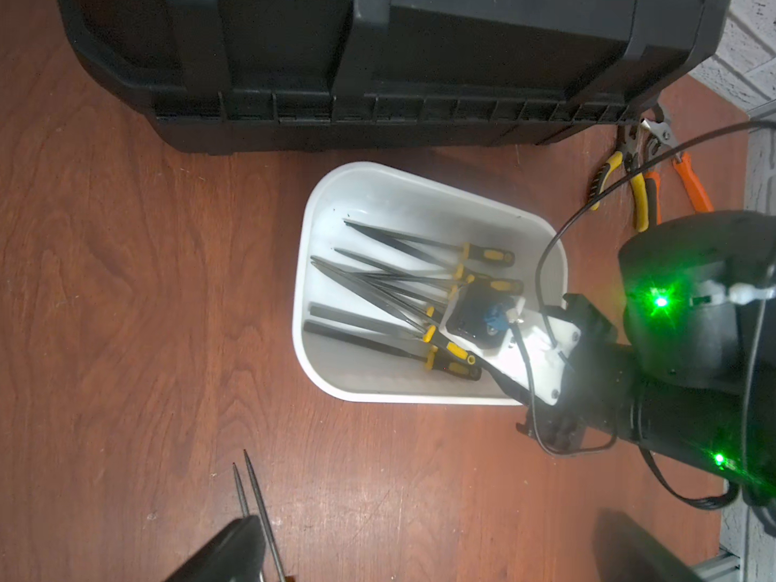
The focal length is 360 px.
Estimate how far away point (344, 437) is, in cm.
32.7
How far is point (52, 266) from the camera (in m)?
0.239
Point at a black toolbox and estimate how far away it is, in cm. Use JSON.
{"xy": [245, 71], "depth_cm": 18.2}
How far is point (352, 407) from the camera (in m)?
0.330
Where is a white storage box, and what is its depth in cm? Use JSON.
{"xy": [373, 194], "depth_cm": 30.5}
